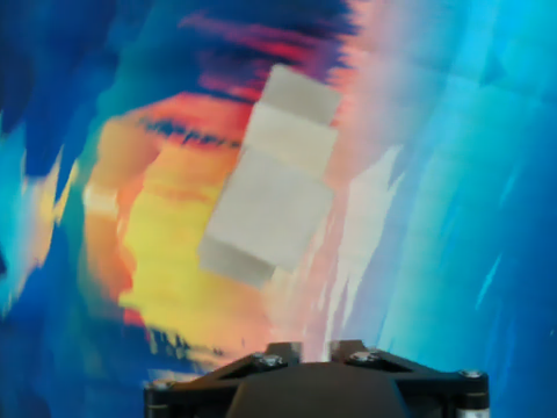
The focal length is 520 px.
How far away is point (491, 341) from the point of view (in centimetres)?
54.0

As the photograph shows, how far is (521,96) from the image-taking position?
0.490m

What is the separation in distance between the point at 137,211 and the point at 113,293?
8.3 cm

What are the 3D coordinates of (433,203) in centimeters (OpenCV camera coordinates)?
(15.3, -0.5, 50.7)

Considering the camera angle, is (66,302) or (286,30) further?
(66,302)

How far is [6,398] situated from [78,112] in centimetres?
28.7

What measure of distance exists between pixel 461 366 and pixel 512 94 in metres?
0.284

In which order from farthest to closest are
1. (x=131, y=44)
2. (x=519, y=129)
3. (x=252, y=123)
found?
(x=519, y=129)
(x=131, y=44)
(x=252, y=123)

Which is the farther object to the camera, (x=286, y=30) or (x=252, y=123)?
(x=286, y=30)

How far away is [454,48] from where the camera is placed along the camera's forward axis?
0.479m

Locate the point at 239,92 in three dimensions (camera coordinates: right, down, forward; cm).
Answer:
(-3.5, -10.5, 47.7)

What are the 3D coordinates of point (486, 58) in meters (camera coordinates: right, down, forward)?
(0.195, -0.141, 0.482)

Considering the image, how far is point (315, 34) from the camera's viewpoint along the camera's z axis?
47.0 cm

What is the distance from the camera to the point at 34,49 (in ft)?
1.513

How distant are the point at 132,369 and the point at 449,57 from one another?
0.427 meters

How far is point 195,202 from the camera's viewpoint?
0.495 meters

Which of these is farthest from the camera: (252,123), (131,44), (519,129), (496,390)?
(496,390)

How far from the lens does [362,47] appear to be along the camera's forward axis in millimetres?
474

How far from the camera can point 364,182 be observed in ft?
1.638

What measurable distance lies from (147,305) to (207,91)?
21.1 centimetres

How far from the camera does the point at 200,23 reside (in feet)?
1.521

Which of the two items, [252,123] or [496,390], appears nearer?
[252,123]

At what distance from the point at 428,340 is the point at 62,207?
380 mm
